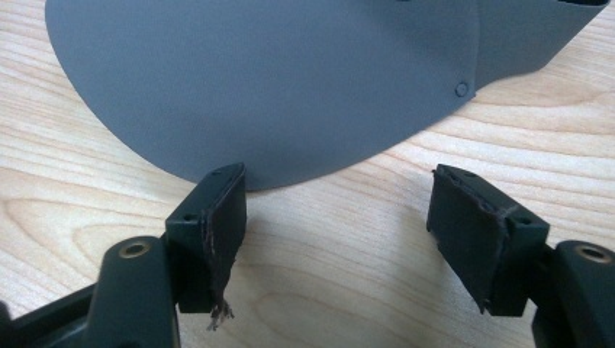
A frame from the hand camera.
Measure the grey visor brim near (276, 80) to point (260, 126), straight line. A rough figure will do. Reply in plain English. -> Just about 17 millimeters.
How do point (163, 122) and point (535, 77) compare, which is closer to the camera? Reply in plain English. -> I'd say point (163, 122).
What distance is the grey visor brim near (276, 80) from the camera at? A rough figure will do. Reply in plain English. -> About 110 millimeters from the camera.
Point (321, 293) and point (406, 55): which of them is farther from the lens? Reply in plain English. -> Point (406, 55) sits farther back.
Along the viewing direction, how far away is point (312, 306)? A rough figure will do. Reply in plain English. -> Approximately 95 millimeters.
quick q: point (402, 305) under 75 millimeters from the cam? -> No.
